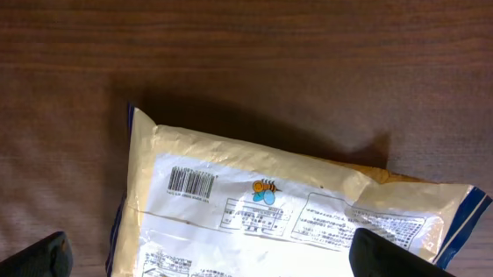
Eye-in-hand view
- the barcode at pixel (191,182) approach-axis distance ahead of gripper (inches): 2.7
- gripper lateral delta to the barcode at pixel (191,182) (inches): left: 0.5
